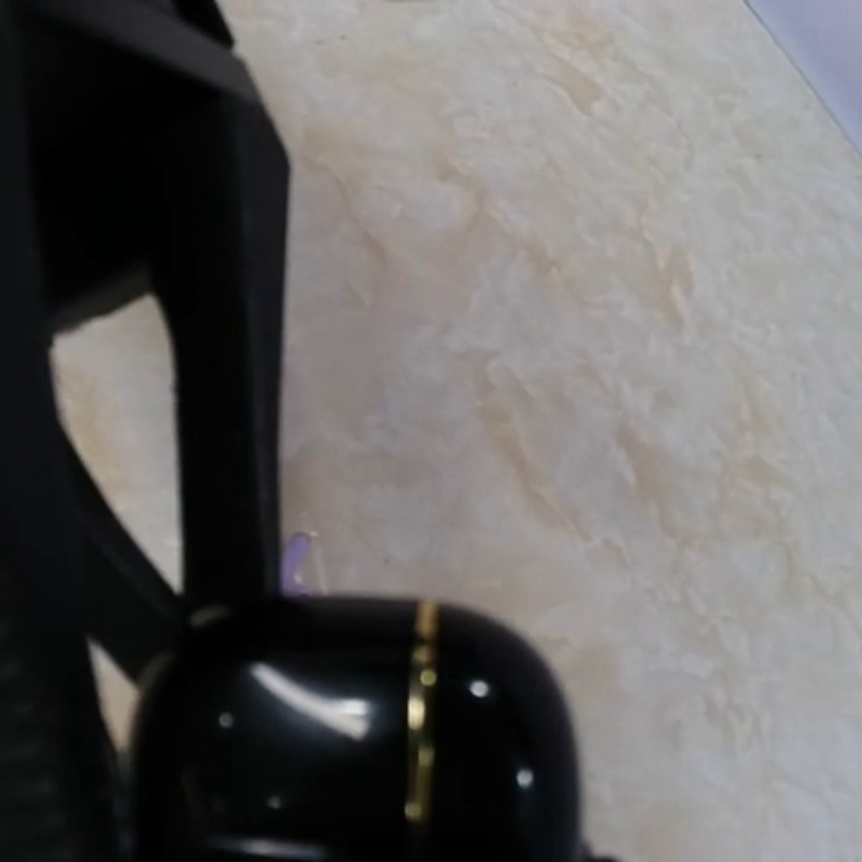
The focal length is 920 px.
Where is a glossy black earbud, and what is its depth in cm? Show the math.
Pixel: (316, 728)
Edge pixels: (135, 730), (570, 730)
Apparent span = 570 - 135 = 435 px
True span ~ 4.3 cm
Distance from the camera = focal length * true span / apparent span = 920 * 4.3 / 435 = 9.1 cm
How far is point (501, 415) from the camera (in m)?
0.329
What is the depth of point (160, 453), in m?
0.286
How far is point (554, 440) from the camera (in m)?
0.331
